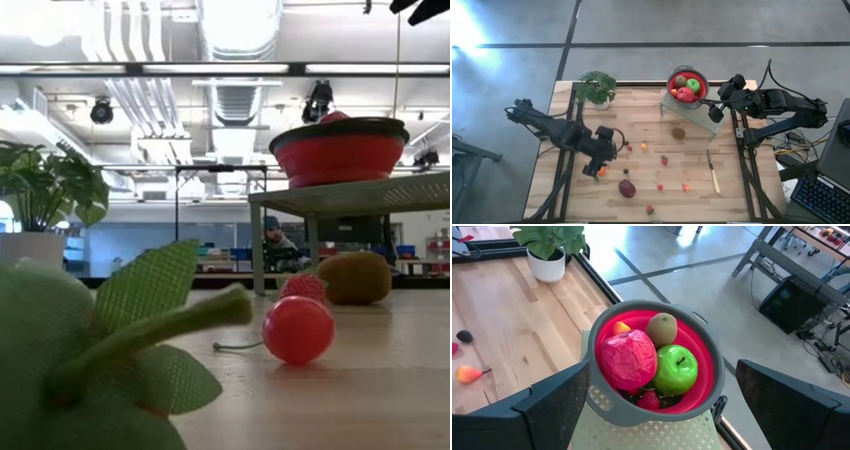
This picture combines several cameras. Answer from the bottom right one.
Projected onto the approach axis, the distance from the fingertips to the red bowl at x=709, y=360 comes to 19.4 centimeters.
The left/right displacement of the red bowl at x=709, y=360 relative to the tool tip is 8.4 centimeters right.
